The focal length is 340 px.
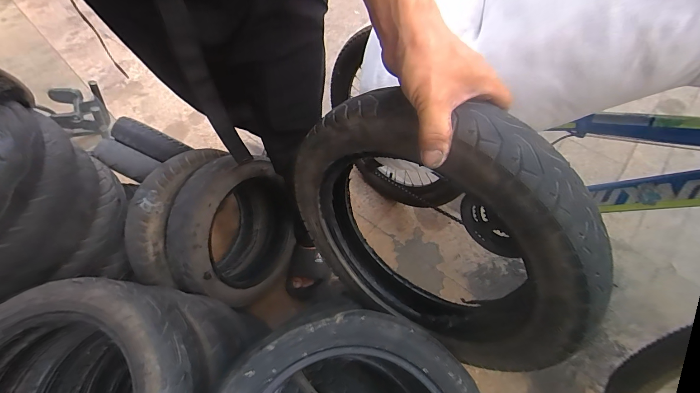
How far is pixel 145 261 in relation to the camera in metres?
0.684

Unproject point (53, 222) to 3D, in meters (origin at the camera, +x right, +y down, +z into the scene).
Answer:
(-0.496, 0.043, 0.561)

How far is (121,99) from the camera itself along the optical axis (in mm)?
1324

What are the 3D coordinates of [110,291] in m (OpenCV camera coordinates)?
(-0.320, 0.127, 0.447)

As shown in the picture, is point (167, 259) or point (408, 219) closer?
point (167, 259)

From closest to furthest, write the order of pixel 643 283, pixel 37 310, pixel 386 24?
pixel 386 24
pixel 37 310
pixel 643 283

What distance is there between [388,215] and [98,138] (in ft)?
3.247

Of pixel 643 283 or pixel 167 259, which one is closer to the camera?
pixel 167 259

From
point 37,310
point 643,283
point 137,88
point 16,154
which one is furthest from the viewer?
point 137,88

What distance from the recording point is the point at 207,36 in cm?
42.7

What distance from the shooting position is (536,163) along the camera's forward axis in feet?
0.839

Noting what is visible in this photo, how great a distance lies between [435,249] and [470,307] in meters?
0.591

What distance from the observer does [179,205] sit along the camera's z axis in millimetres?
676

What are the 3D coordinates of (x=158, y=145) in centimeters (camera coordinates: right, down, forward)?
(-46.0, -12.2, 80.5)

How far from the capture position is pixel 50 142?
58.0 centimetres

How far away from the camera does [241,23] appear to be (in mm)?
421

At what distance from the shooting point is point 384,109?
0.309 meters

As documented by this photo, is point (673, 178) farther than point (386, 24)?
Yes

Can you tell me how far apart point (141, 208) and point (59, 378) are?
0.307 m

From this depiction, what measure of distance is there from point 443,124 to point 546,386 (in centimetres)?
89.6

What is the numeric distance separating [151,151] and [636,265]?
4.614 ft

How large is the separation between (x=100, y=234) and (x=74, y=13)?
159.9cm

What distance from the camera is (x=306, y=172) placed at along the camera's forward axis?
1.401 feet
